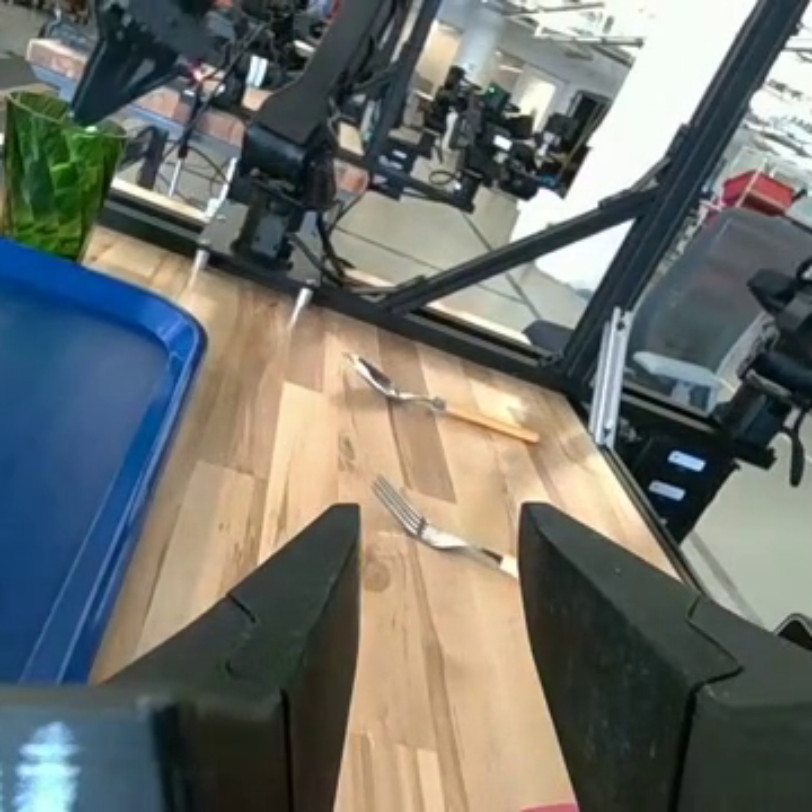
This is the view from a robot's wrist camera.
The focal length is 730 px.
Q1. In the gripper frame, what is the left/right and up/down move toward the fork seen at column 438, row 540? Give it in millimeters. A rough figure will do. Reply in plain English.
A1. Shift 24 millimetres right and 173 millimetres down.

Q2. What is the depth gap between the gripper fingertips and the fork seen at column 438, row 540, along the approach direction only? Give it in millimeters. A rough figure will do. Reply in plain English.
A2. Roughly 303 millimetres.

